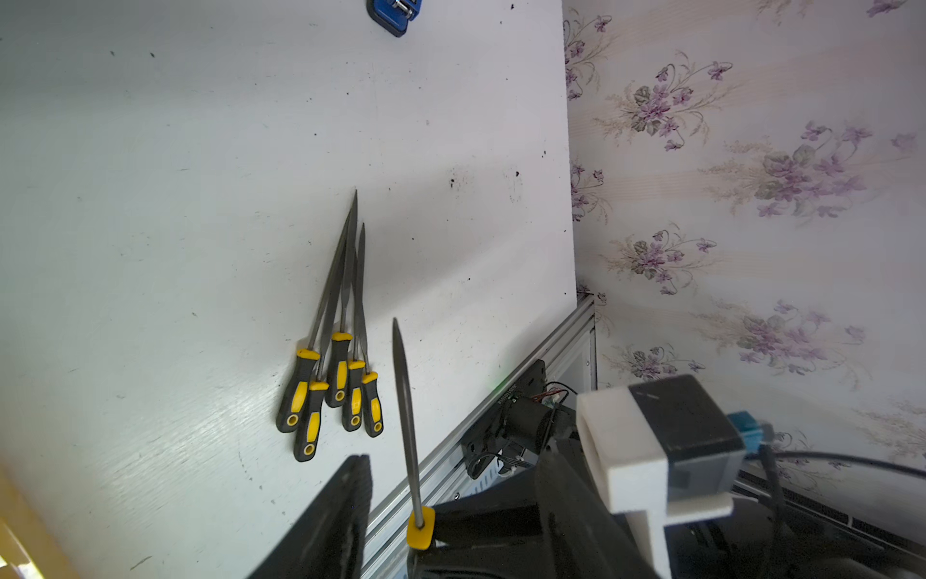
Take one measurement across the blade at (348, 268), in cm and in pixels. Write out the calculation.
Actual size ≈ 11.3 cm
Opposite edges: (341, 330), (357, 194)
Size in the image = √((357 - 341)² + (330 - 194)²) = 137 px
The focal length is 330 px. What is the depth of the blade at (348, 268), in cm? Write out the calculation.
Depth = focal length · actual size / size in the image = 330 · 11.3 / 137 = 27.2 cm
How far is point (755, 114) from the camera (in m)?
0.44
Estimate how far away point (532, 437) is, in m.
0.45
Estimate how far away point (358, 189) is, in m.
0.28
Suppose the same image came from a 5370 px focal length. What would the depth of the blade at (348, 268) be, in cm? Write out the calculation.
Depth = focal length · actual size / size in the image = 5370 · 11.3 / 137 = 442.9 cm
